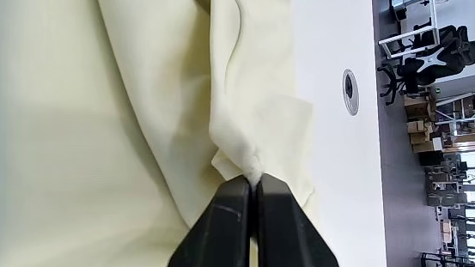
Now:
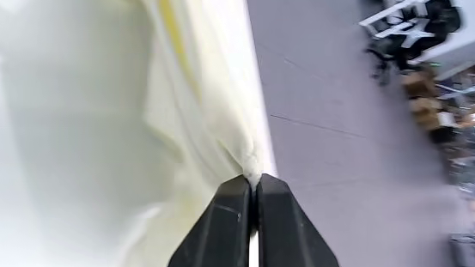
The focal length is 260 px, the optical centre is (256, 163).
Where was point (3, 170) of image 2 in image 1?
hidden
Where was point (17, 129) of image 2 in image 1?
hidden
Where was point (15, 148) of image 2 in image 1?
hidden
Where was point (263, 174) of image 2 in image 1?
on the gripper
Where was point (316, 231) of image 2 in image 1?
on the gripper
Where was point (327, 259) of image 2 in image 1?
on the gripper
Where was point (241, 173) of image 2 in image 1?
on the gripper
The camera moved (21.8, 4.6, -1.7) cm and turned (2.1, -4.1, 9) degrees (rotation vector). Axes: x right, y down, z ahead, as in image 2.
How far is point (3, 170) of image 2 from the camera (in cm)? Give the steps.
In image 1: hidden, so can't triangulate
Estimated depth ≈ 19.5 cm
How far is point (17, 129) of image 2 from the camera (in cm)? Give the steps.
In image 1: hidden, so can't triangulate
Estimated depth ≈ 20.5 cm
